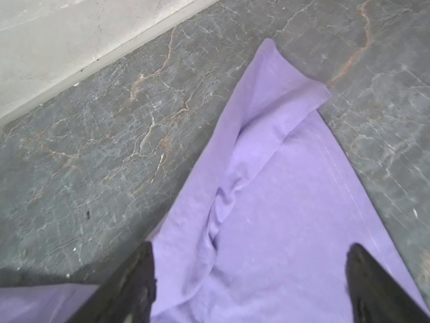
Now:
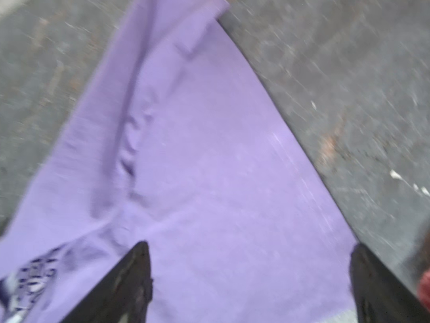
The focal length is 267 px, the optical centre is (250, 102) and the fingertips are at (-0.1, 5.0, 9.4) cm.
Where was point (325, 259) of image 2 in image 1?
out of view
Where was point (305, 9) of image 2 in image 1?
[409, 109]
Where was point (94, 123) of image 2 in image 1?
[197, 201]
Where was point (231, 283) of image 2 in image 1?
out of view
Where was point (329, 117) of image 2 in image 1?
out of view
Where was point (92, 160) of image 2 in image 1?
[190, 238]
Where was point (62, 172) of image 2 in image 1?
[167, 249]
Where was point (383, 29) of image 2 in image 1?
out of view
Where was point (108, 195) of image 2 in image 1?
[195, 271]
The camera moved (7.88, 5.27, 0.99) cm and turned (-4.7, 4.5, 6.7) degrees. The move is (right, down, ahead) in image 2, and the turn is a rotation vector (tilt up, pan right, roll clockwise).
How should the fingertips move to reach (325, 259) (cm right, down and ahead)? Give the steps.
In image 1: out of view, so can't triangulate
Depth ≈ 22.4 cm
Right of the camera ≈ 6.3 cm
Down from the camera ≈ 12.4 cm
Offset = (right, down, depth) - fingertips = (6.3, 12.4, 22.4) - (-0.1, 5.0, 9.4) = (6.4, 7.4, 13.0) cm
Would the fingertips close on that exact spot? no
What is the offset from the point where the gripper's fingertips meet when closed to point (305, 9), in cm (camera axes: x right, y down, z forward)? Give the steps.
In image 1: (409, 109)
Lens distortion: small
Without the rotation = (409, 109) rotated by (4.7, -4.5, -6.7) degrees = (381, 71)
Disparity in x = 381 - 305 = 76 px
Pixels from centre = 381 - 250 = 131 px
Depth = (focal length * move right - pixels from centre * move ahead) / disparity = (267 * 7.88 - 131 * 0.99) / 76 = (2103.96 - 129.69) / 76 = 1974.27 / 76 = 26.0 cm
Right of the camera ≈ 5.4 cm
Down from the camera ≈ -8.4 cm
Offset = (right, down, depth) - fingertips = (5.4, -8.4, 26.0) - (-0.1, 5.0, 9.4) = (5.5, -13.4, 16.6) cm
Would the fingertips close on that exact spot? no
